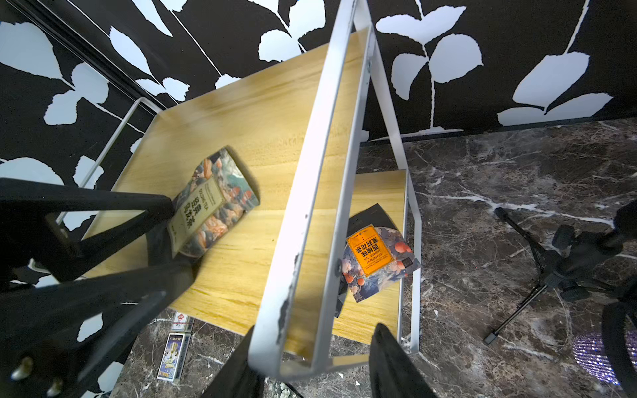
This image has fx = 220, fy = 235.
1. What lateral offset do the fingertips have to make up to be aligned with the small black tripod at pixel column 565, row 272 (cm)? Use signs: + is right.
27
2. Camera distance of the small black tripod at pixel column 565, row 272 (cm)?
24
